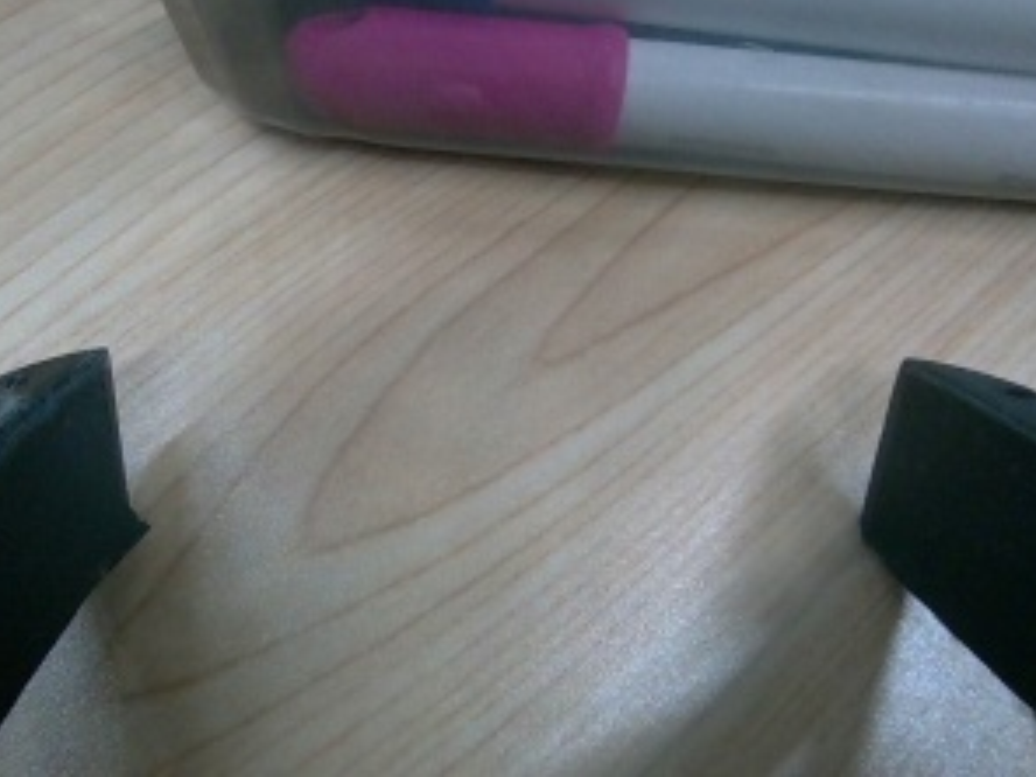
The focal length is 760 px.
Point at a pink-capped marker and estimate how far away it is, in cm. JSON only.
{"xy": [404, 71], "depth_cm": 10.5}
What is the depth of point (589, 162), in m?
0.115
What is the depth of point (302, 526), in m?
0.098
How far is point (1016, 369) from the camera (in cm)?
10.9
